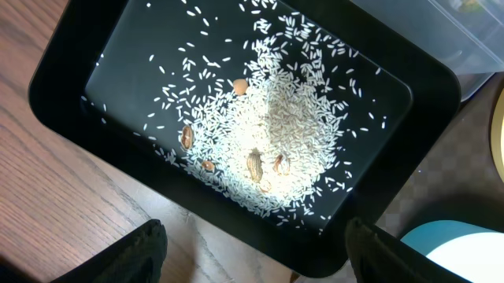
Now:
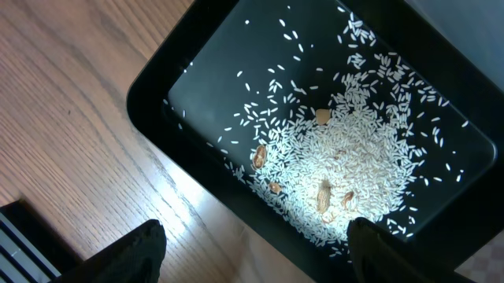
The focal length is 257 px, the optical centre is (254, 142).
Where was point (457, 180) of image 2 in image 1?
[383, 127]
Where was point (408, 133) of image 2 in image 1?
[326, 88]
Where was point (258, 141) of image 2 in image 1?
[183, 121]
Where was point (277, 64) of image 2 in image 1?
[186, 41]
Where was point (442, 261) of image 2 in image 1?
[376, 206]
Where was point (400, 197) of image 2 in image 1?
[332, 154]
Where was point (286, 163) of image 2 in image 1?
[214, 139]
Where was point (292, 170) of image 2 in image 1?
[222, 145]
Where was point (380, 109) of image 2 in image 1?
[295, 70]
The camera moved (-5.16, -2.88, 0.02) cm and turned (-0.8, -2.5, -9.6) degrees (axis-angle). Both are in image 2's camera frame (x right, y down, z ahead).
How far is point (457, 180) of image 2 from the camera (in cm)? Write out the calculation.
In image 1: (383, 127)
Lens distortion: small
Corrected for the turn = (383, 127) rotated by (0.8, 2.5, 9.6) degrees = (398, 146)
Parallax in x = 398 − 457 = -59 px
Pixels from centre = 398 − 254 = 144 px
Depth = (focal length × move right − pixels from centre × move ahead) ÷ parallax = (257 × (-5.16) − 144 × 0.02) ÷ (-59) = (-1326.12 − 2.88) ÷ (-59) = -1329 ÷ (-59) = 22.5 cm
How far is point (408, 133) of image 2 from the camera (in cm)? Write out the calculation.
In image 1: (326, 88)
Lens distortion: small
Corrected for the turn = (326, 88) rotated by (0.8, 2.5, 9.6) degrees = (347, 97)
Parallax in x = 347 − 408 = -61 px
Pixels from centre = 347 − 254 = 93 px
Depth = (focal length × move right − pixels from centre × move ahead) ÷ parallax = (257 × (-5.16) − 93 × 0.02) ÷ (-61) = (-1326.12 − 1.86) ÷ (-61) = -1327.98 ÷ (-61) = 21.8 cm
